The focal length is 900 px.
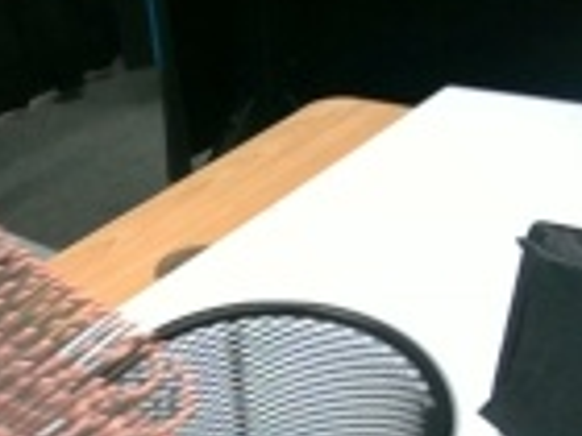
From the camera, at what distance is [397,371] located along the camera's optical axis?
245 millimetres

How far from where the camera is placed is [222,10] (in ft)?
5.01

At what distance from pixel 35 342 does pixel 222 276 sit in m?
0.29

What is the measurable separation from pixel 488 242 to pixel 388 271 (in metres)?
0.05

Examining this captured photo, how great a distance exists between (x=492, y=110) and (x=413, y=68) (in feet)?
2.73

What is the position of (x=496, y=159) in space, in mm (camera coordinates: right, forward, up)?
(112, 563, 31)

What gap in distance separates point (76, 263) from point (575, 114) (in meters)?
0.32

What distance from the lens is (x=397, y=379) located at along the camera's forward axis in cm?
24.5

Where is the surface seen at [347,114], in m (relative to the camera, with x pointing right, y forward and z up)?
(0.036, 0.692, 0.074)

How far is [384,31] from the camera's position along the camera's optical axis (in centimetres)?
144.9

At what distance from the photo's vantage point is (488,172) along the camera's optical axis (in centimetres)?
55.0

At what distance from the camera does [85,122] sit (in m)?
2.34

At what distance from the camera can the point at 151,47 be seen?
97.53 inches

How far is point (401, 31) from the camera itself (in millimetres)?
1427

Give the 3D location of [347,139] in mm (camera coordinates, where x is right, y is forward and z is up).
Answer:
(34, 656, 53)

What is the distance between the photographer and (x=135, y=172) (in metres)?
2.04

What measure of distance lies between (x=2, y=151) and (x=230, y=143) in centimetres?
84.3

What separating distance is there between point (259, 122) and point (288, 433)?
4.404 feet
